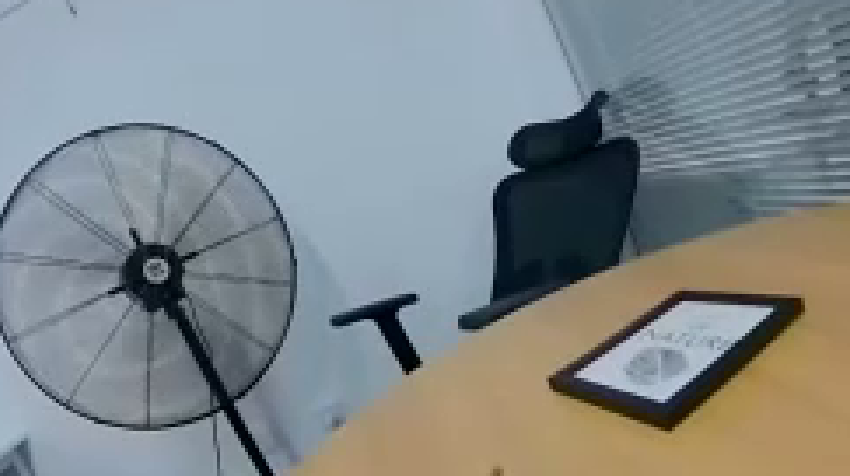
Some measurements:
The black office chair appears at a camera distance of 1269mm.
